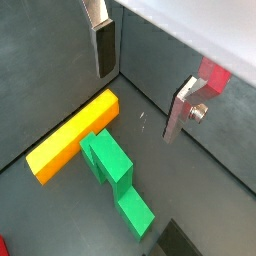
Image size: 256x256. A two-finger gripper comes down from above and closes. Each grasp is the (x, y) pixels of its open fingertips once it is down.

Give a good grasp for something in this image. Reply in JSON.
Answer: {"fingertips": [[96, 192], [127, 148]]}

